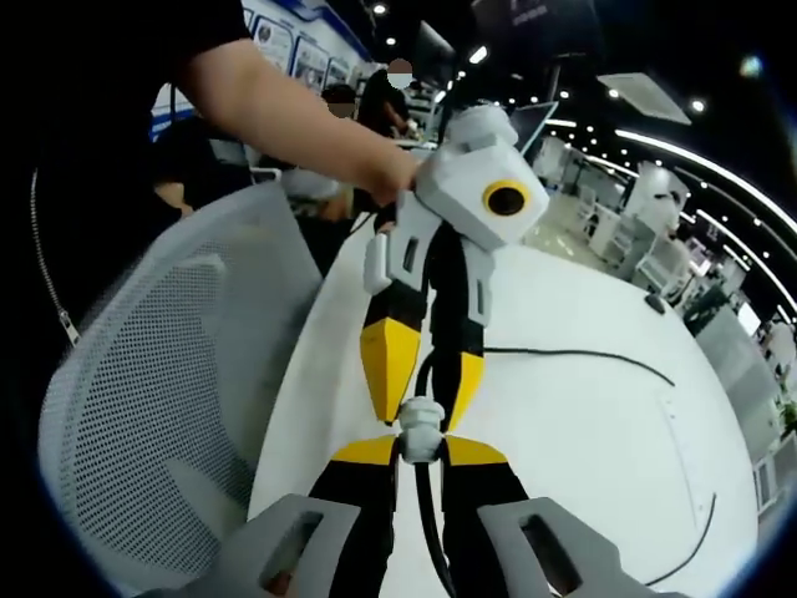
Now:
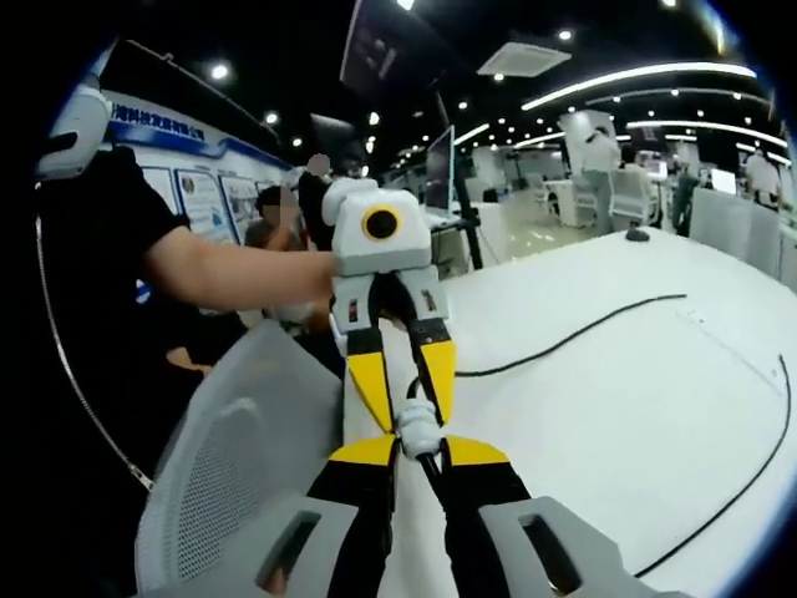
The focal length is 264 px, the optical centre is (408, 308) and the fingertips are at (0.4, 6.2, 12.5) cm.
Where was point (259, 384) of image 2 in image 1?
[237, 246]
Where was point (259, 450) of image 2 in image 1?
[207, 319]
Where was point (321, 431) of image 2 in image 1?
[280, 321]
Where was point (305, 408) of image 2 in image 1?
[275, 290]
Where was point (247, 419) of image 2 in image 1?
[209, 278]
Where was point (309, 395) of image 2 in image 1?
[284, 279]
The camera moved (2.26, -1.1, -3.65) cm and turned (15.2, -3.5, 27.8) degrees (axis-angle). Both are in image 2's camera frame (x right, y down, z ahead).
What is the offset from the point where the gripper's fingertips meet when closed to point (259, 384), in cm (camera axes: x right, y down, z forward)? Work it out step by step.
Match in image 1: (237, 246)
Lens distortion: too large to triangulate
Estimated depth ~ 26.3 cm
Right of the camera ~ -17.3 cm
Down from the camera ~ 8.9 cm
From the fingertips = (right, down, depth) - fingertips = (-17.3, 8.9, 26.3) - (0.4, 6.2, 12.5) = (-17.7, 2.7, 13.8) cm
Is that point where the fingertips would close? no
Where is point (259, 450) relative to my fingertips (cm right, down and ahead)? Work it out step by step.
Match in image 1: (207, 319)
Lens distortion: too large to triangulate
Estimated depth ~ 20.9 cm
Right of the camera ~ -15.2 cm
Down from the camera ~ 14.5 cm
From the fingertips = (right, down, depth) - fingertips = (-15.2, 14.5, 20.9) - (0.4, 6.2, 12.5) = (-15.6, 8.3, 8.4) cm
Is that point where the fingertips would close? no
